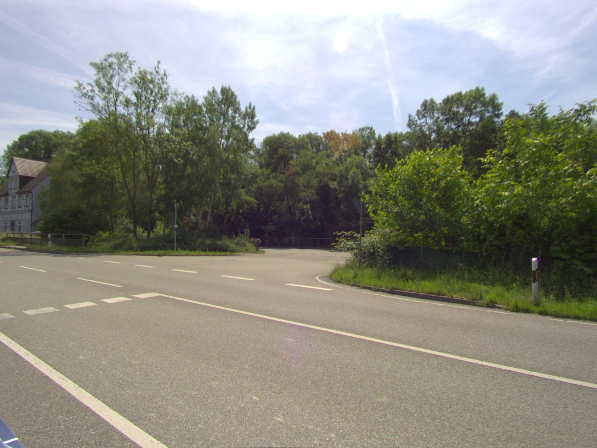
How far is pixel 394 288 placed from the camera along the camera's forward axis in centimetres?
964

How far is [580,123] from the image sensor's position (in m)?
10.8

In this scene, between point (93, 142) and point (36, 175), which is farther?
point (36, 175)

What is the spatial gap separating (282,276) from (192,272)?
11.3 ft

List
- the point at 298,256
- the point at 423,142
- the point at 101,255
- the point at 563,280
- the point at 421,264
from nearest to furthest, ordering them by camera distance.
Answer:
the point at 563,280
the point at 421,264
the point at 101,255
the point at 298,256
the point at 423,142

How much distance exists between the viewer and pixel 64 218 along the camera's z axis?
33.1 meters

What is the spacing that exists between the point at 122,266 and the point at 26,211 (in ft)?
187

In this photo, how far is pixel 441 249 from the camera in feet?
43.6

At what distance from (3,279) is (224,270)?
24.7 ft

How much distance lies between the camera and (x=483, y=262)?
11029 mm

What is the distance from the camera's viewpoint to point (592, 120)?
417 inches

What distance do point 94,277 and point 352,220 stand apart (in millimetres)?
35027

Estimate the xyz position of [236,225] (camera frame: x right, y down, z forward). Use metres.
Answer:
(-7.77, 0.21, 46.08)

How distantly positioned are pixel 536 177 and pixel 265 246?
34379 millimetres

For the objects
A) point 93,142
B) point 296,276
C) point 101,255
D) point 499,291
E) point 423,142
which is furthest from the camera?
point 423,142

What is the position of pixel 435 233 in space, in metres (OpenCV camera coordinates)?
(4.70, 0.32, 13.15)

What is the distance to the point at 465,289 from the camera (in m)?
9.30

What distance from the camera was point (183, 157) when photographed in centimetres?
3070

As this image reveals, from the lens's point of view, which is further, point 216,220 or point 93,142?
point 216,220

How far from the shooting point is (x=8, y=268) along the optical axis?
14.4 meters

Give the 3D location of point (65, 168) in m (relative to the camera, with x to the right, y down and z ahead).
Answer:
(-28.34, -6.56, 43.60)

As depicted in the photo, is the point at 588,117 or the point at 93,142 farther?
the point at 93,142

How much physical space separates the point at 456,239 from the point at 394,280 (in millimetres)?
4012
